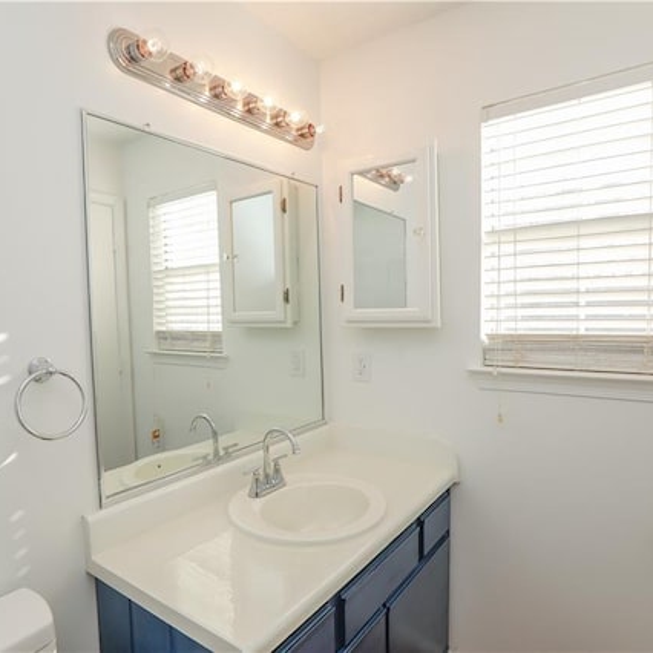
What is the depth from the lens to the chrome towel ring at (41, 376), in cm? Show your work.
Edges: (45, 358), (46, 441)
Actual size parallel to the image plane ~ 19.1 cm
Size in pixels = sqrt((46 - 45)**2 + (441 - 358)**2) = 83 px
Focal length ~ 470 px
Depth = focal length * actual size / size in pixels = 470 * 19.1 / 83 = 108.2 cm
